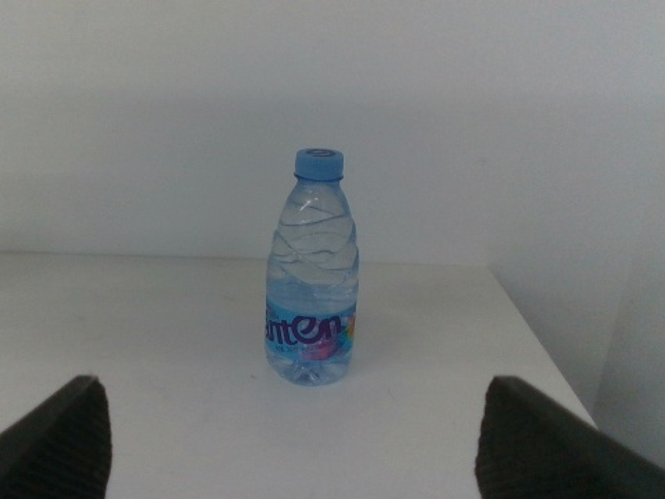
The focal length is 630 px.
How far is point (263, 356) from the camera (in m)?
0.50
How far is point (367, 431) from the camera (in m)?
0.41
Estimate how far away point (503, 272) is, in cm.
67.8
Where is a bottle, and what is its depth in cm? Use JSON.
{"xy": [313, 257], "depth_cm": 42.8}
